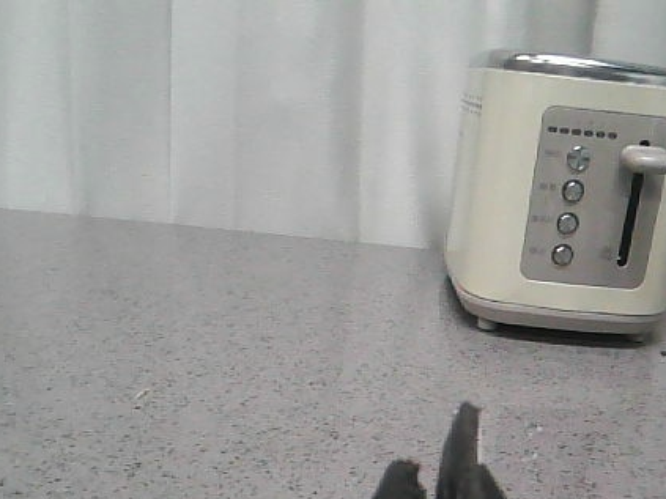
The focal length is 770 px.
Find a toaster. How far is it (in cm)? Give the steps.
Pixel: (578, 166)
Opposite edges: (561, 328), (590, 59)
Span in pixels = √((590 - 561)² + (328 - 59)²) = 271 px
True span ≈ 16.8 cm
Distance from the camera = focal length × true span / span in pixels = 770 × 16.8 / 271 = 47.7 cm
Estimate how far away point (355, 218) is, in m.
0.758
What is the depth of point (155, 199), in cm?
74.0
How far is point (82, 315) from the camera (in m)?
0.489
